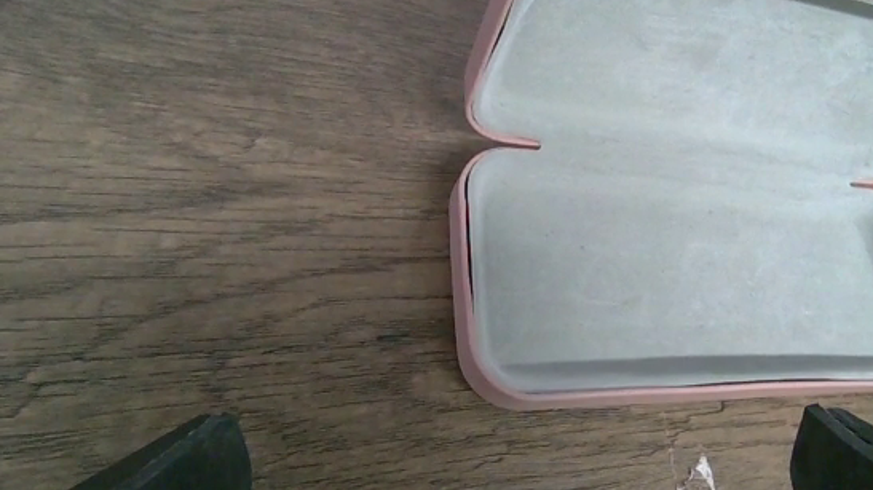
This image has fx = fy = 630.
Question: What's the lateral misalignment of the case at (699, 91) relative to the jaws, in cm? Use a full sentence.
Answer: To be in line with the case at (699, 91), the fingertips should slide 5.3 cm to the right.

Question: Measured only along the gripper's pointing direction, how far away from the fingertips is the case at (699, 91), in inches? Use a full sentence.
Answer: Measured along the approach axis, the fingertips are short of the case at (699, 91) by 4.3 in.

